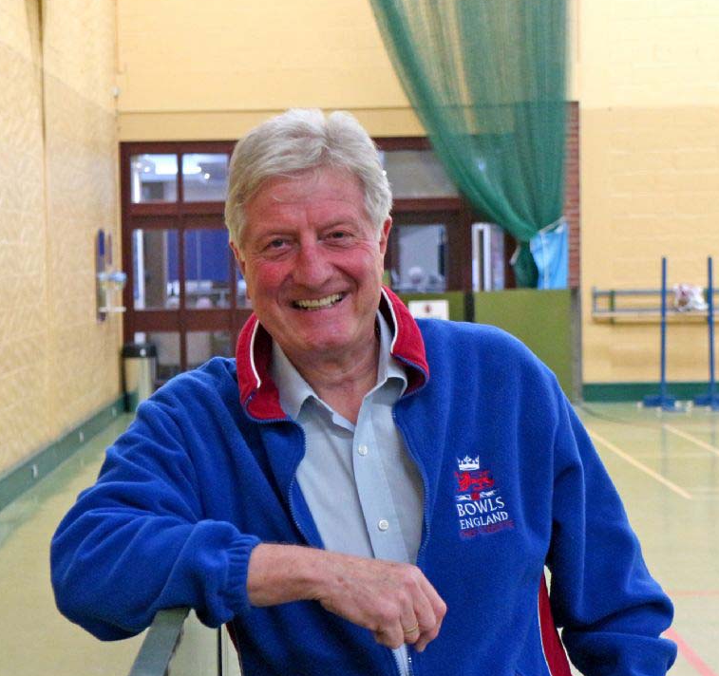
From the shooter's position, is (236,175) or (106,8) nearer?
(236,175)

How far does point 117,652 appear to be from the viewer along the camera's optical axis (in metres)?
4.10

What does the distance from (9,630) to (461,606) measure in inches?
124

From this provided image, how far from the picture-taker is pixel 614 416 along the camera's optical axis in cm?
1019

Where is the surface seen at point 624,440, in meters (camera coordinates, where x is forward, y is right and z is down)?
(8.77, 2.00, 0.77)

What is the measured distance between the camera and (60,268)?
8.44 meters

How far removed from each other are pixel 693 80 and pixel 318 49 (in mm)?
3537

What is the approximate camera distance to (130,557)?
1425 millimetres

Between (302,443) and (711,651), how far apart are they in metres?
2.78

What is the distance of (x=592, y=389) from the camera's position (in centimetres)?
1113

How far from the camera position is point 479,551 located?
1653 millimetres

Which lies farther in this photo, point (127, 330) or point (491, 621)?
point (127, 330)

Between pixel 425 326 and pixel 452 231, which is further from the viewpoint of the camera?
pixel 452 231

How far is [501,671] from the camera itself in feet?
5.36

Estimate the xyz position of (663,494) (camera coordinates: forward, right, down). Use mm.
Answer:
(6686, 1751, 900)

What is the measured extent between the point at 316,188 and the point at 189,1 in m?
9.86

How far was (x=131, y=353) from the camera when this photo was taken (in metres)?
10.9

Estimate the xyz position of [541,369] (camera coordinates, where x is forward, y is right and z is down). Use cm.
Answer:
(181, 28, 5)

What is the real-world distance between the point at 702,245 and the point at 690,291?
0.51 m

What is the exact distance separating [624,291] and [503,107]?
216 cm

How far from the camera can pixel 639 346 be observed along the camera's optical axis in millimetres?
11042
